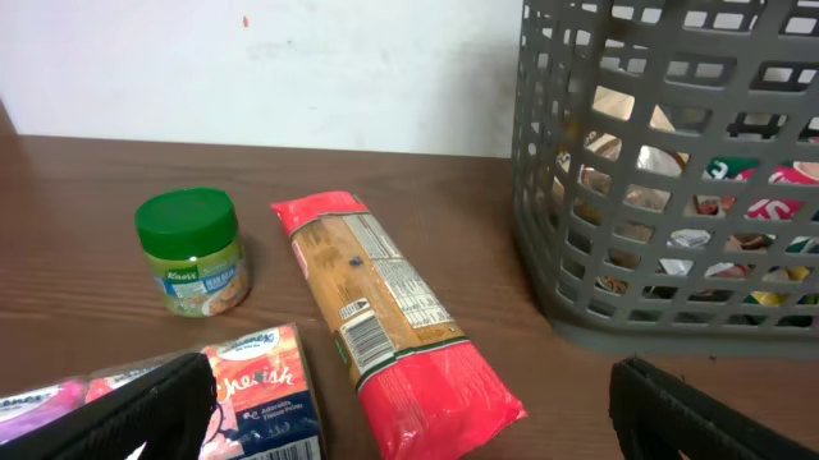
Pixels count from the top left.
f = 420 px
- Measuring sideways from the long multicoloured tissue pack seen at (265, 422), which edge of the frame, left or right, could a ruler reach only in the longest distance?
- Right
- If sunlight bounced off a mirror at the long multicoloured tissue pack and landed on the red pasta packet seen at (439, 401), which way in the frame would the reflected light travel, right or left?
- Right
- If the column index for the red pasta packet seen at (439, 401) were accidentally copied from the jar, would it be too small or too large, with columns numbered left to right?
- Too small
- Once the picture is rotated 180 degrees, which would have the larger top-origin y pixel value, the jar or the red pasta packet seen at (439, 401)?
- The jar
